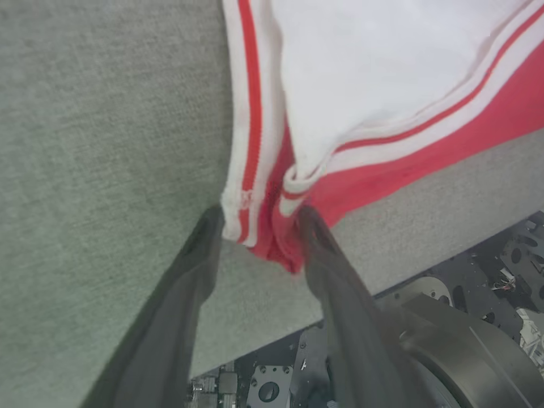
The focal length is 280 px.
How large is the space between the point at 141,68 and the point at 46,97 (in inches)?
1.14

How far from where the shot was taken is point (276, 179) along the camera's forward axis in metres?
0.101

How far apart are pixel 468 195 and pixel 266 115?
117mm

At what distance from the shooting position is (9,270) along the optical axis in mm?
87

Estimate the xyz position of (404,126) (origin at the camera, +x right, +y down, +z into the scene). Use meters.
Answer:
(0.054, -0.032, 0.110)

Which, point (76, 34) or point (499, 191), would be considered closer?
point (76, 34)

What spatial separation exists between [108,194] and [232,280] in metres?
0.057

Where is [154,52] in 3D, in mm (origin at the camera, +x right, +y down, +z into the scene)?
(-36, -47, 83)

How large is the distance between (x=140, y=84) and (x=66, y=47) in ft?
0.074

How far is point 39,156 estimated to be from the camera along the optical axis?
3.20 inches

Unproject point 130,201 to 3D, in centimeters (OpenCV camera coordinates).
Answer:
(-4.7, -0.1, 9.1)

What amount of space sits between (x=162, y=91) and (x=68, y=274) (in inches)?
2.73

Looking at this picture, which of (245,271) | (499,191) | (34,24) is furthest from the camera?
(499,191)

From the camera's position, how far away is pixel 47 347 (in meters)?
0.097

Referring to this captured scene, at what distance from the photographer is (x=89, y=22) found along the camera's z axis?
0.077 meters

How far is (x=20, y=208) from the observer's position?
8.3 cm

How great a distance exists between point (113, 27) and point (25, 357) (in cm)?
11.7

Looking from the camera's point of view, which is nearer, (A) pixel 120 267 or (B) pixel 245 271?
(A) pixel 120 267

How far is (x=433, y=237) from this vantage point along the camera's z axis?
0.143 meters

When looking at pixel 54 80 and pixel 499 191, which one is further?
pixel 499 191

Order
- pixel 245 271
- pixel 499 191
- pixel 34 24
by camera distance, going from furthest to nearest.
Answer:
pixel 499 191
pixel 245 271
pixel 34 24

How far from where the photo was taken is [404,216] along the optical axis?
13.3cm

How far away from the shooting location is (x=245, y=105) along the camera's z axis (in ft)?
0.301
